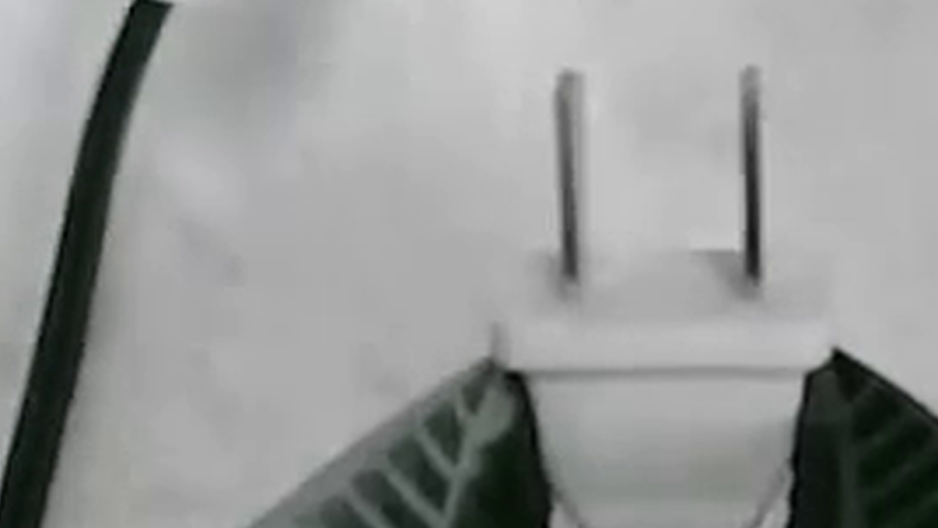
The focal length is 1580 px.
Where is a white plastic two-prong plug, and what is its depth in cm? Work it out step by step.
Pixel: (663, 361)
Endpoints: (497, 359), (793, 433)
Span in the image = √((793 − 497)² + (433 − 359)²) = 305 px
True span ≈ 2.3 cm
Depth = focal length × true span ÷ span in the image = 1580 × 2.3 ÷ 305 = 11.9 cm
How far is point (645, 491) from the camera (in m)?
0.12
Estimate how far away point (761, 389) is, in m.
0.12
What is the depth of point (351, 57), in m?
0.16
